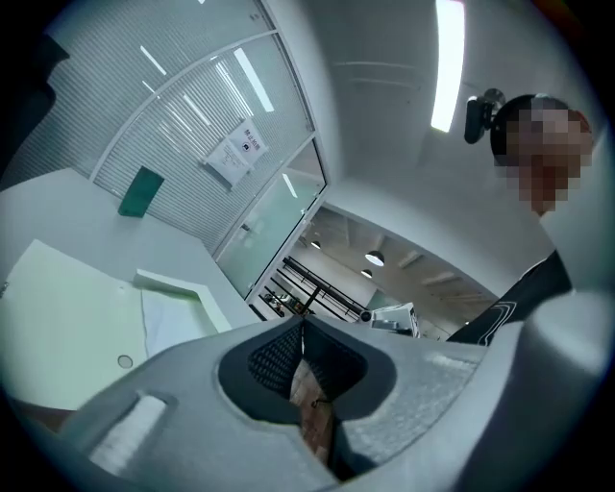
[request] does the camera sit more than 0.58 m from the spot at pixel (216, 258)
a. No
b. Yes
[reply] b.
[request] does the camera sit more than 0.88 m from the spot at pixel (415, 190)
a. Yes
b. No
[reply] a.
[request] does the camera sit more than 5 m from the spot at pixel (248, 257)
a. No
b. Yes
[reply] a.
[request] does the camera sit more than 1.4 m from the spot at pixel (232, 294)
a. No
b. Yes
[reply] a.
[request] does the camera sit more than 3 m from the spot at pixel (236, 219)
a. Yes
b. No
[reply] b.
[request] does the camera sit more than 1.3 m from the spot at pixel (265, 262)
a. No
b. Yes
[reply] b.
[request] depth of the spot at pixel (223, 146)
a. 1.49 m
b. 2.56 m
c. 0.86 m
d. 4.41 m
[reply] c.
